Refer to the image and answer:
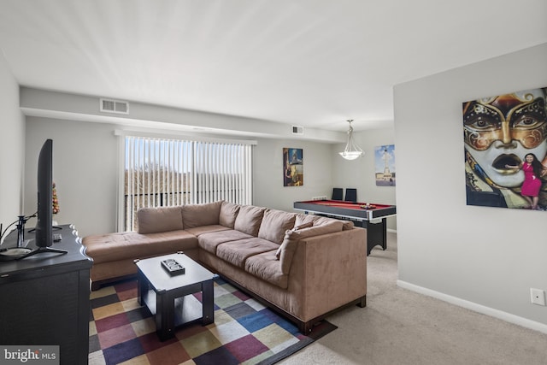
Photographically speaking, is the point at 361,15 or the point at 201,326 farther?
the point at 201,326

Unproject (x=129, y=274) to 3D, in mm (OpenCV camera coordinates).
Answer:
(-1839, 1178, 3486)

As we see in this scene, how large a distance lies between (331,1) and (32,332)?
7.99 feet

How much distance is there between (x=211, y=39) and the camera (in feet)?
7.29

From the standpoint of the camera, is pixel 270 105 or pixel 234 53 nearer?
pixel 234 53

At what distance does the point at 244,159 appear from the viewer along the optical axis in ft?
19.6

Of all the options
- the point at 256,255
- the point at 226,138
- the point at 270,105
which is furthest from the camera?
the point at 226,138

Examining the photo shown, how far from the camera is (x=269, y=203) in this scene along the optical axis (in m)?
6.41

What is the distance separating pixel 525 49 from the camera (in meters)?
2.40

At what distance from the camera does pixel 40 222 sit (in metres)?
1.57

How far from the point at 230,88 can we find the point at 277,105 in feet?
3.55

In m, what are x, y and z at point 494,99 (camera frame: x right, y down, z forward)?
(2.07, -0.78, 2.55)

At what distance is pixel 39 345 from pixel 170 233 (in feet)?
9.41

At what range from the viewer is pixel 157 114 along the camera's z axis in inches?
166

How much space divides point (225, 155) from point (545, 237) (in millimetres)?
4833

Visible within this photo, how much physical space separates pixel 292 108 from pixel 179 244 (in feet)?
9.06

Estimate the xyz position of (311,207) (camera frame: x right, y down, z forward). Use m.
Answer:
(0.78, 0.51, 5.59)

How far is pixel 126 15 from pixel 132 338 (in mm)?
2455

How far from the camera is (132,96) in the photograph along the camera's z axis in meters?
3.72

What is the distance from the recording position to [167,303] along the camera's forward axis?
2240 mm

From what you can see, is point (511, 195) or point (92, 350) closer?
point (92, 350)

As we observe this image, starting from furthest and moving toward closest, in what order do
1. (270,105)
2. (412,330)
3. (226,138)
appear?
(226,138) > (270,105) > (412,330)

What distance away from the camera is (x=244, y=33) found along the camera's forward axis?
213 centimetres
